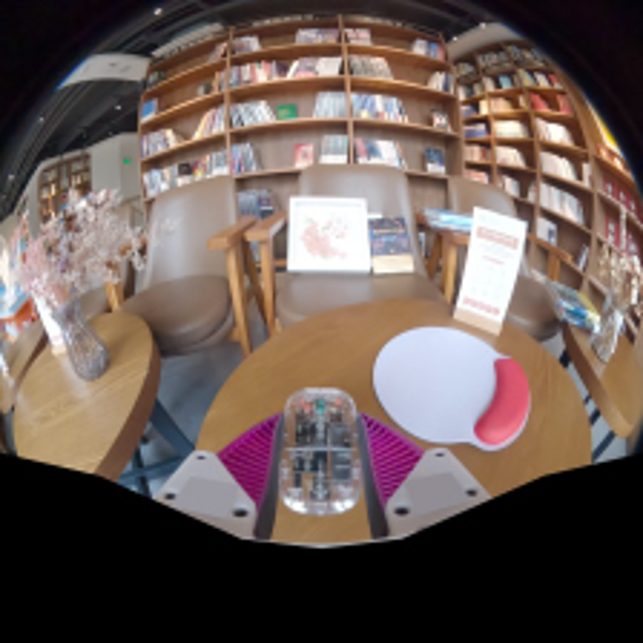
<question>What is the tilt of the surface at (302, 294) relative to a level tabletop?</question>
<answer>1°.</answer>
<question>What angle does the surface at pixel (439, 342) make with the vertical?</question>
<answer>89°.</answer>
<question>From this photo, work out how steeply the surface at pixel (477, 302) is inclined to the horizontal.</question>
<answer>89°.</answer>
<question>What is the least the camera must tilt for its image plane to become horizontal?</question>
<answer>56°.</answer>
